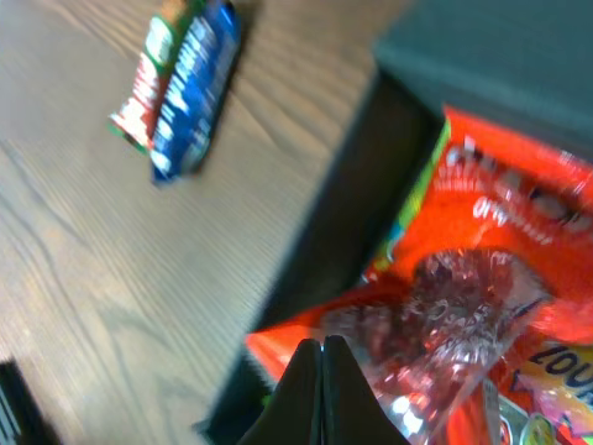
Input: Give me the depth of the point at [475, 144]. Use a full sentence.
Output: The point at [475, 144] has a depth from the camera of 150 millimetres.
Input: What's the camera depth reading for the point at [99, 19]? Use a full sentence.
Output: The range from the camera to the point at [99, 19] is 416 millimetres.
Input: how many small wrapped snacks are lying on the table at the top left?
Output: there are two of them.
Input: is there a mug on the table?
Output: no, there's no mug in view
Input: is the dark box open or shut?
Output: it's open.
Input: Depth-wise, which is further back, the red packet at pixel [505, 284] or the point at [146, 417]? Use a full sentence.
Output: Between the red packet at pixel [505, 284] and the point at [146, 417], the more distant from the lens is the point at [146, 417].
